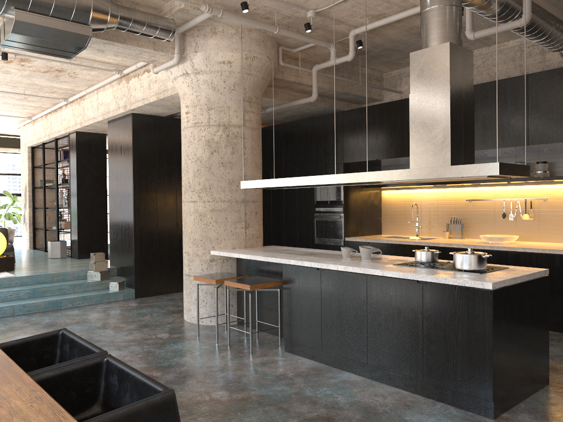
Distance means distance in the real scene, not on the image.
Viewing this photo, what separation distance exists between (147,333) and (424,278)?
3.47 metres

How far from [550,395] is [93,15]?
5.11m

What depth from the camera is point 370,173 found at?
14.4ft

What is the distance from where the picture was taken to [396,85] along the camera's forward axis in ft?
27.5

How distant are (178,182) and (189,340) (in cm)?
365

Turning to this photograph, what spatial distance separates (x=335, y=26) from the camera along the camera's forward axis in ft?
20.6

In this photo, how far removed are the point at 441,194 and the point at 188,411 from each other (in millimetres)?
5584

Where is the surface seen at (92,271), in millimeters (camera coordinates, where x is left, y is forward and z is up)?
(3088, 7950, -991)

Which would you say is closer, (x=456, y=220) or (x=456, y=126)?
(x=456, y=126)

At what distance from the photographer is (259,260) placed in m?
5.80

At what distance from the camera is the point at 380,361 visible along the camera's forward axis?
407cm

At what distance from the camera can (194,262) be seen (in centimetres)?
620

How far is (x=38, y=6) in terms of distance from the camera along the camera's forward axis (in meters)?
4.28

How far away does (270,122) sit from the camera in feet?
32.1

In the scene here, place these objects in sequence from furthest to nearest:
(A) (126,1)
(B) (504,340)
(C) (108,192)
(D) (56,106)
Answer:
(C) (108,192) > (D) (56,106) > (A) (126,1) > (B) (504,340)

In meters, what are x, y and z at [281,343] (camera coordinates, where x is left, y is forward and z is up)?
(0.00, 5.19, -1.41)

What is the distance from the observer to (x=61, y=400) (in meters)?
2.36

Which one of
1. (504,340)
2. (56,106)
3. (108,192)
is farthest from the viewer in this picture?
(108,192)

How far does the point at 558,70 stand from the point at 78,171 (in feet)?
27.6

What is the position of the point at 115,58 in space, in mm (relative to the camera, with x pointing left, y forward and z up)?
(2411, 7092, 2219)

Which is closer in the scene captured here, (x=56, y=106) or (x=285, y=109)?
(x=285, y=109)

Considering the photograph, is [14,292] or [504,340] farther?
[14,292]

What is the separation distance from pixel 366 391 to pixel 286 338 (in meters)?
1.23
